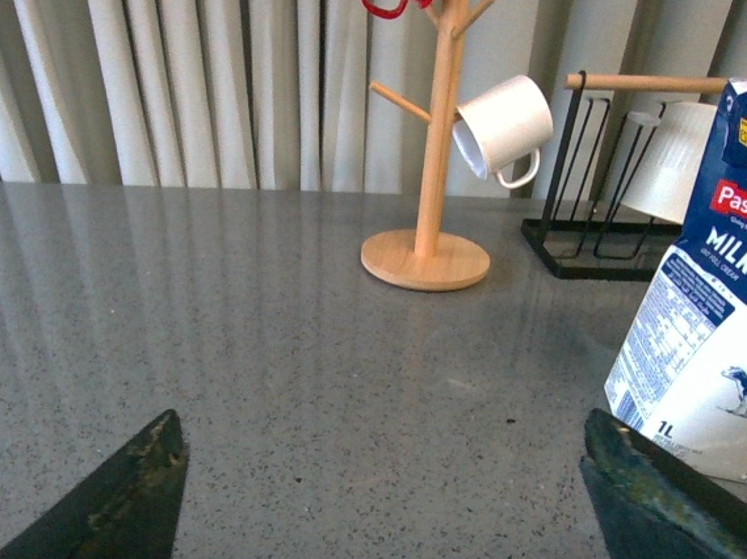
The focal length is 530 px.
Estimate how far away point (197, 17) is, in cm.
62.4
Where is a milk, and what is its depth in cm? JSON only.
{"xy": [695, 314], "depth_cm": 26.7}
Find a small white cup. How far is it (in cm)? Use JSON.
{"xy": [504, 127], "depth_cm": 44.1}
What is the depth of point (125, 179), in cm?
72.9
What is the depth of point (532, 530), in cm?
26.0
